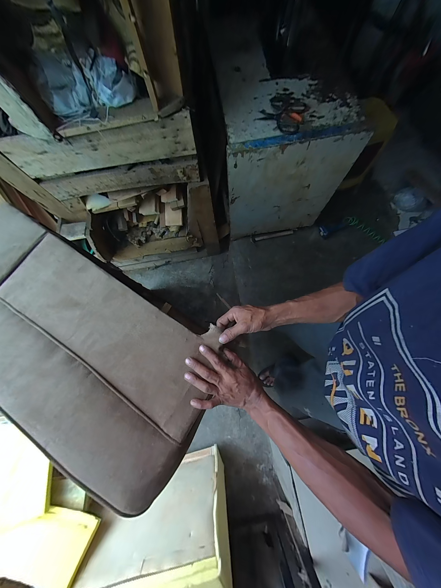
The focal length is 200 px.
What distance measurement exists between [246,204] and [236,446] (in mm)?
1440

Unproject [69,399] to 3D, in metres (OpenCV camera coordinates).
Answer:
(-0.313, 0.217, 0.408)

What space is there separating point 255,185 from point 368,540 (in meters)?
1.10

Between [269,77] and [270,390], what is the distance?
5.056 feet

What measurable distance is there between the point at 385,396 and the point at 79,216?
133.1cm

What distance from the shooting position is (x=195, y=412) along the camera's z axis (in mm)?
404

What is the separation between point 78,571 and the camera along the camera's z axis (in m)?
0.77

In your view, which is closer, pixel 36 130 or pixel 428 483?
pixel 428 483

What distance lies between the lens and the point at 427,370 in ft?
0.66

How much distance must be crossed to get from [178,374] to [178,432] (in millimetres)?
107

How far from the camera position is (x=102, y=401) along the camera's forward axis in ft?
1.35

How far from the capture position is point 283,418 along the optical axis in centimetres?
36.5

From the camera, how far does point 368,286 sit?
337mm

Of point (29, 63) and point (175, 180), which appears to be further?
point (175, 180)

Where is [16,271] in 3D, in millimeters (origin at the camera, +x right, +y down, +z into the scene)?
(-522, -56, 505)

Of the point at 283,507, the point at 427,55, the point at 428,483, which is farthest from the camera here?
the point at 427,55

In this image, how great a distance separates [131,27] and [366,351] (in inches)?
33.52

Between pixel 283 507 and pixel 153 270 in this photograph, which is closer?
pixel 283 507

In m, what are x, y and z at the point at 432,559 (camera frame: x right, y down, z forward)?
(0.208, 0.260, 0.193)

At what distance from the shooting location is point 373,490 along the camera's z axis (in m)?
0.27

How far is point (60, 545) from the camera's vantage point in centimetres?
82.2

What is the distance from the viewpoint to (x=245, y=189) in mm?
982

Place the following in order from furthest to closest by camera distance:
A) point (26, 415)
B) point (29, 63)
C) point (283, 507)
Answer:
point (283, 507)
point (29, 63)
point (26, 415)
